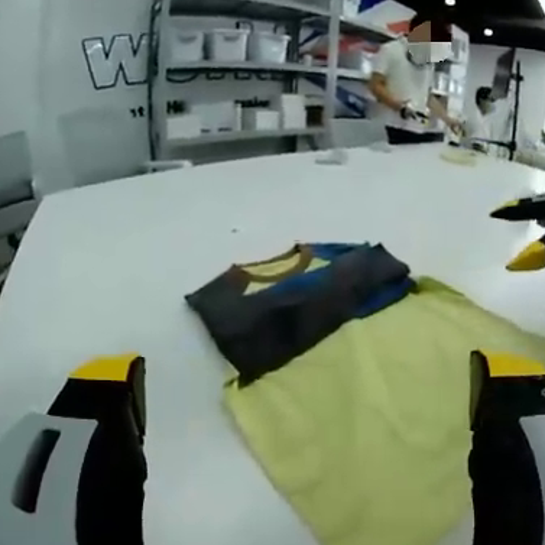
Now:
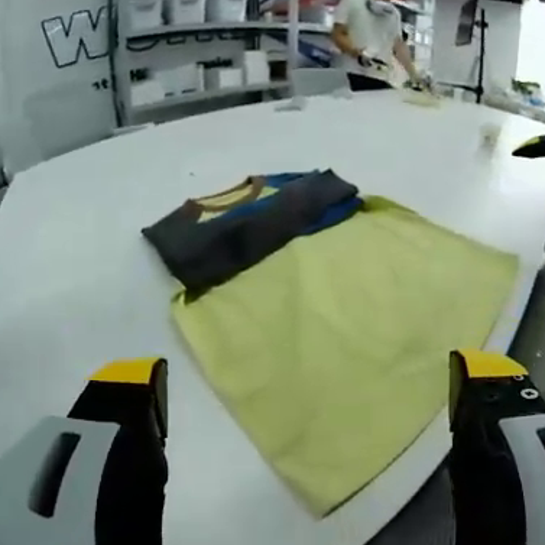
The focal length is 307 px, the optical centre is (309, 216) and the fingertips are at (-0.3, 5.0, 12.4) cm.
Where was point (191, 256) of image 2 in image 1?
[240, 333]
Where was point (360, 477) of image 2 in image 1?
out of view
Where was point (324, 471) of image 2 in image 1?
out of view
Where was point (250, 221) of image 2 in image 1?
[302, 301]
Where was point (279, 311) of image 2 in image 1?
[333, 400]
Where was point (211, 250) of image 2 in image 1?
[261, 328]
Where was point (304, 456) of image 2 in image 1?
[358, 540]
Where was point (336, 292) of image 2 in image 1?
[388, 380]
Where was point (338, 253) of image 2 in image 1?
[391, 338]
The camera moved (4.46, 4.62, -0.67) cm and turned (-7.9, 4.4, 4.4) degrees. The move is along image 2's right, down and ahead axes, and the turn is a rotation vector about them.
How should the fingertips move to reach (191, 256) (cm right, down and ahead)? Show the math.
In image 1: (240, 333)
Lens distortion: too large to triangulate
Estimated depth ≈ 32.3 cm
Right of the camera ≈ -13.1 cm
Down from the camera ≈ 4.5 cm
Offset = (right, down, depth) - fingertips = (-13.1, 4.5, 32.3) - (-0.3, 5.0, 12.4) = (-12.8, -0.5, 19.9) cm
Between the fingers? no
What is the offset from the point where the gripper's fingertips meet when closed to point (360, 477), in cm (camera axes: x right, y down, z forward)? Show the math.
In image 1: out of view, so can't triangulate
Estimated depth ≈ 14.7 cm
Right of the camera ≈ 3.4 cm
Down from the camera ≈ 17.4 cm
Offset = (right, down, depth) - fingertips = (3.4, 17.4, 14.7) - (-0.3, 5.0, 12.4) = (3.7, 12.4, 2.3) cm
Between the fingers? no
